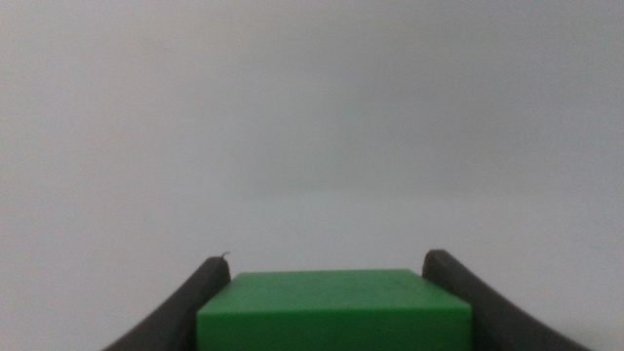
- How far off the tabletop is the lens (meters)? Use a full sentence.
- The lens's height over the tabletop is 0.227m.
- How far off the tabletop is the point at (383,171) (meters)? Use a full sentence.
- The point at (383,171) is 0.000m above the tabletop.
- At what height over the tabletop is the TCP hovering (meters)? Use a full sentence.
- The fingertips are 0.105m off the tabletop.
